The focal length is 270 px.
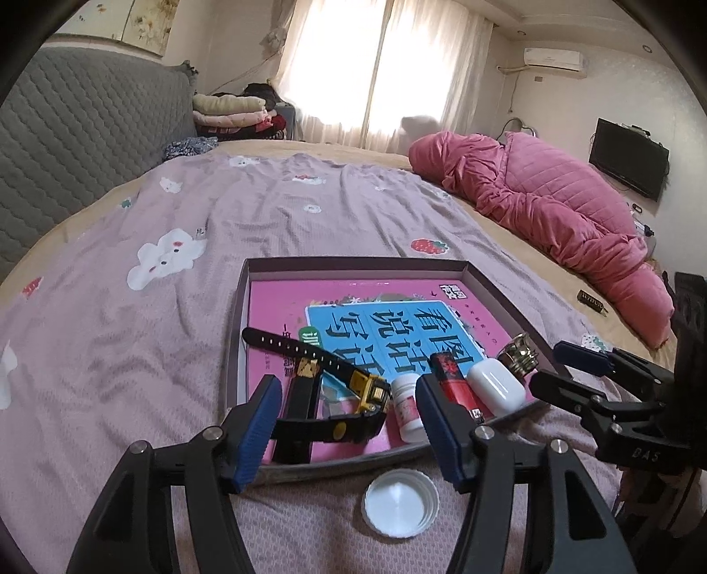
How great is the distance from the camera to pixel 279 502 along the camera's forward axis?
0.434ft

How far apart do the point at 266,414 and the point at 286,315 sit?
0.565 feet

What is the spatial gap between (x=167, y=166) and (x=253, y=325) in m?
0.724

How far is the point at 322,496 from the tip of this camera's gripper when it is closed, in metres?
0.086

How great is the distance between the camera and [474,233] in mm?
545

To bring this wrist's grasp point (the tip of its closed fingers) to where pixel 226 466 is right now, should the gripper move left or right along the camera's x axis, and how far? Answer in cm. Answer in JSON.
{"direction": "left", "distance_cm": 3.6}

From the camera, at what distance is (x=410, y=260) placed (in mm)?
338

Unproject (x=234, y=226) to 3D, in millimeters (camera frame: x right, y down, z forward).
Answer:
(-191, -135, 402)

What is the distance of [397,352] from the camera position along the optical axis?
0.242 metres

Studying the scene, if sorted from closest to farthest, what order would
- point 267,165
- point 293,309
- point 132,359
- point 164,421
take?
point 164,421
point 132,359
point 293,309
point 267,165

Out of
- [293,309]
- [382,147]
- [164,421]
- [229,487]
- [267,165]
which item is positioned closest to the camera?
[229,487]

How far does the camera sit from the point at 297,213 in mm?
473

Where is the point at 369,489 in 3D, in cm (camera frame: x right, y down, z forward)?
(1.2, 11.2, 14.1)

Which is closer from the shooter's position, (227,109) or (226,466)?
(226,466)

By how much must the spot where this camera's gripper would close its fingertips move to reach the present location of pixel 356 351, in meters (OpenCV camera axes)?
(0.005, 0.003, 0.106)

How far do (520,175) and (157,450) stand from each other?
1.095m

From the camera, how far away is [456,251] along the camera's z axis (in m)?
0.453

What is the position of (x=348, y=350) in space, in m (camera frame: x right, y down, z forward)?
(-0.002, 0.036, 0.236)

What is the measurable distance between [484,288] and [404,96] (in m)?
2.833

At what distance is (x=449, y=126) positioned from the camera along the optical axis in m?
2.393

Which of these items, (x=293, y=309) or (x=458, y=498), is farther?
(x=293, y=309)

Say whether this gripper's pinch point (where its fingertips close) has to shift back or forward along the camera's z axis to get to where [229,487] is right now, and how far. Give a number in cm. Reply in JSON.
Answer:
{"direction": "back", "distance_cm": 7.1}

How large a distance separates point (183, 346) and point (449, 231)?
0.550 metres

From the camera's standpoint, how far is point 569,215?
1.890ft

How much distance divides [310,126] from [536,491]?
2903 mm

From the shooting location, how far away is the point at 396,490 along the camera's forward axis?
0.487 ft

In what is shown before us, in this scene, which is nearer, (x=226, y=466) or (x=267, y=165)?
(x=226, y=466)
